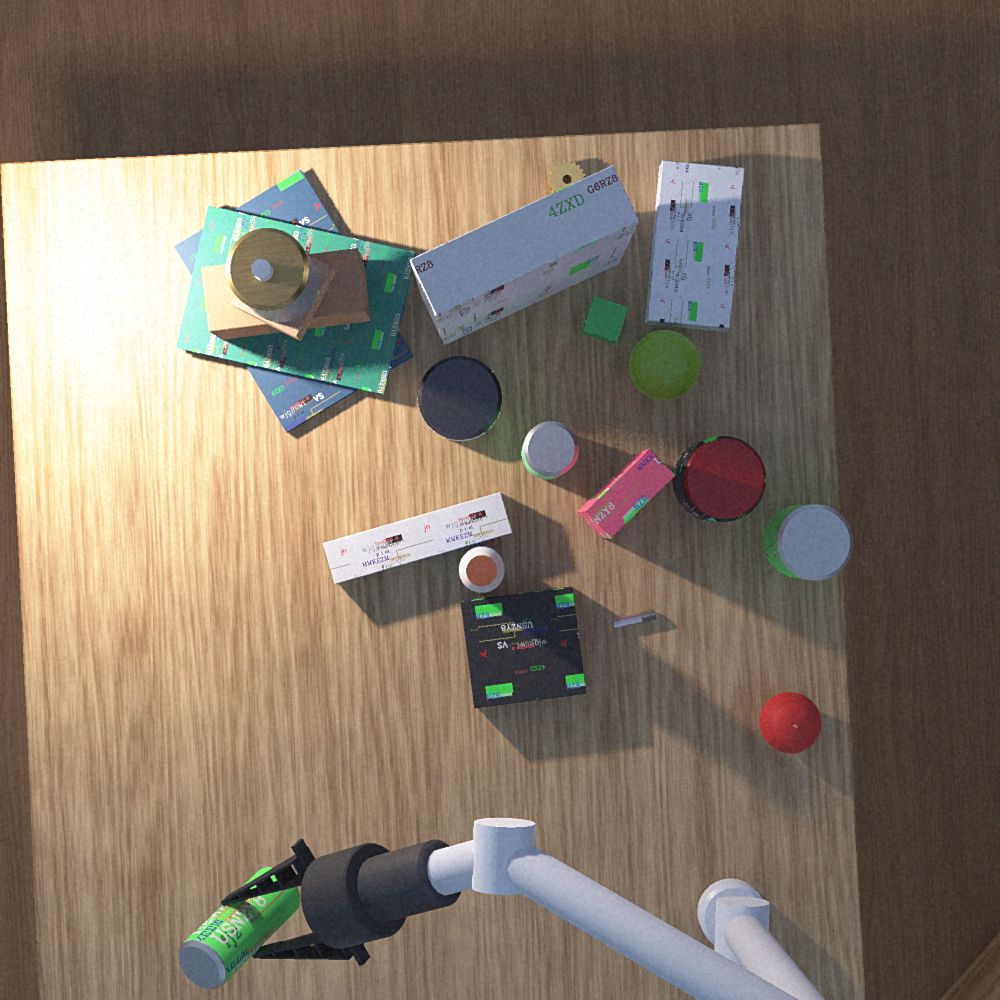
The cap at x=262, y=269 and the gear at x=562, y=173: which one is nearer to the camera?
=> the cap
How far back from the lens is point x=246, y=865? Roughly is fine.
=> 7 ft
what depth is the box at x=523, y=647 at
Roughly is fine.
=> 6 ft
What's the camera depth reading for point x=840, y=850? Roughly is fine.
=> 7 ft
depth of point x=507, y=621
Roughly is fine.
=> 6 ft
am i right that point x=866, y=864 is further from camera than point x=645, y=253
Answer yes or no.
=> yes
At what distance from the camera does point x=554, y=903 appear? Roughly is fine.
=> 5 ft
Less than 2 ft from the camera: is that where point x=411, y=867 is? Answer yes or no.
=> no
